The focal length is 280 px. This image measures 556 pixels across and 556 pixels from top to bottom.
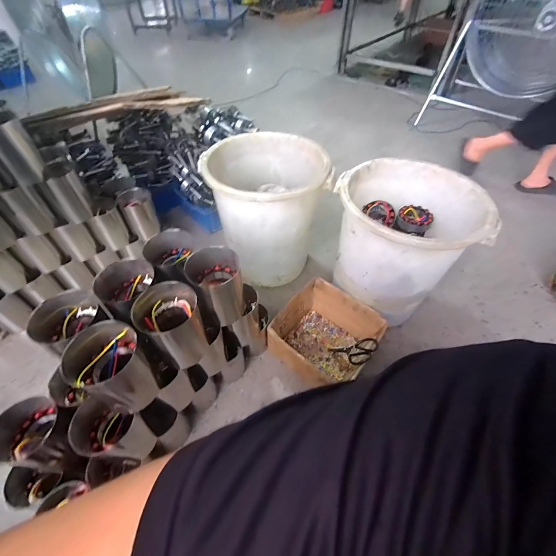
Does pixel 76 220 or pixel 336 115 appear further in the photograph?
pixel 336 115

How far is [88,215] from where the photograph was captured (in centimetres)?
97.7

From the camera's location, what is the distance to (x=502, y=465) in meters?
0.111

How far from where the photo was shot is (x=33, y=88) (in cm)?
181.1

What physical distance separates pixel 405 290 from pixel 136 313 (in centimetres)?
71.1

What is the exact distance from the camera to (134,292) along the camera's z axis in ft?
2.180

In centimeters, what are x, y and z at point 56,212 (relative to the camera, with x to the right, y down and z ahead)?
(-71.8, -21.1, 92.2)

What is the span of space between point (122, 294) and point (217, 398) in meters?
0.441

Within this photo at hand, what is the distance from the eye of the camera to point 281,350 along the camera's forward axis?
0.899m

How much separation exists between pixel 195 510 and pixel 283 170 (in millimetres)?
1179

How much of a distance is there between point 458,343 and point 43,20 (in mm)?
2436

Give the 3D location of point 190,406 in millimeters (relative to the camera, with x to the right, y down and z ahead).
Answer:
(-262, 385, 853)

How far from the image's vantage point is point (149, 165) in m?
1.516

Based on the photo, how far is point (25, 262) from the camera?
968 millimetres

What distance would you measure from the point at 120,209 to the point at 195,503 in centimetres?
110.1

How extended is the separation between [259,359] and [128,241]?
68.1 cm

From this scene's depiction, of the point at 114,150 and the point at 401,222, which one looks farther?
the point at 114,150

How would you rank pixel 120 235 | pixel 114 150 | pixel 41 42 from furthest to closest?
pixel 41 42 → pixel 114 150 → pixel 120 235

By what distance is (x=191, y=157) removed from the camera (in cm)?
112.5

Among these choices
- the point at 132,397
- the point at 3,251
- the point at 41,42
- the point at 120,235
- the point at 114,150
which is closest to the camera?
the point at 132,397

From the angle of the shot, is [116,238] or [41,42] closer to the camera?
[116,238]

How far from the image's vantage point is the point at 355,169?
862 millimetres

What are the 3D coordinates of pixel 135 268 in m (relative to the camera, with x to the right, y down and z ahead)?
(-0.327, -0.022, 0.651)
